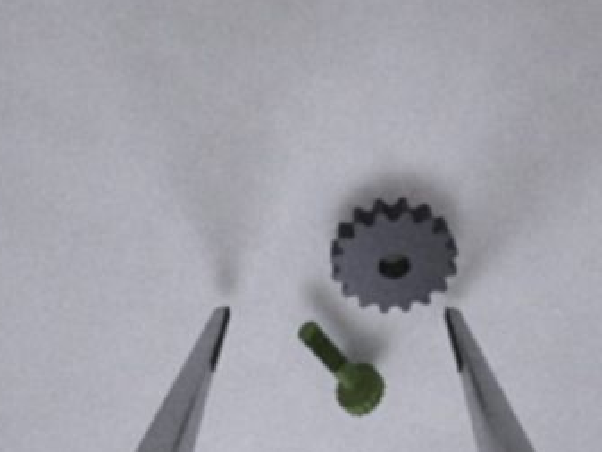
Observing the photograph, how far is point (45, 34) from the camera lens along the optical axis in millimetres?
115

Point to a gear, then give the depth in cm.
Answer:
(393, 238), 12.9 cm

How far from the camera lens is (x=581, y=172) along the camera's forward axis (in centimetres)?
12.0

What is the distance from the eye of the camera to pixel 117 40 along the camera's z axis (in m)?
0.114

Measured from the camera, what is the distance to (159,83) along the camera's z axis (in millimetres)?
119

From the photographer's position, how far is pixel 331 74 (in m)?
0.112

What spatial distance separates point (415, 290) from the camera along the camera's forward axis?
0.140m

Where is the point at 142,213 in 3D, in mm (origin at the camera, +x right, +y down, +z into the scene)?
(-50, -5, 144)

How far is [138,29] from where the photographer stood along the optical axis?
0.112m

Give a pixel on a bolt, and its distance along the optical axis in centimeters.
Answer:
(358, 386), 16.4 centimeters

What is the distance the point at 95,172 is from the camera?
13.7 cm
